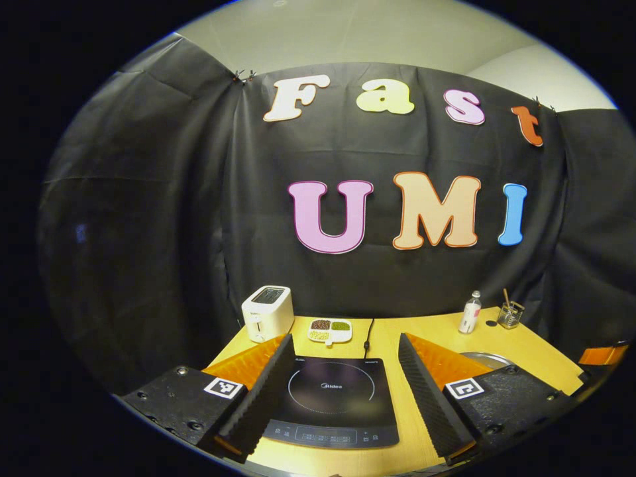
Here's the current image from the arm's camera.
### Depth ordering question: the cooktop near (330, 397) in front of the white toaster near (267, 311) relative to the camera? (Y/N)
Y

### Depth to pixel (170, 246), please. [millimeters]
That's 567mm.

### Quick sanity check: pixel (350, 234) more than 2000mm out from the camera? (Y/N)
N

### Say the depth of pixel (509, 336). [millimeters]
It's about 433mm away.

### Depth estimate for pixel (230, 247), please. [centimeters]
Roughly 81.6cm from the viewpoint.

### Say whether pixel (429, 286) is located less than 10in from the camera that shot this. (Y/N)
N

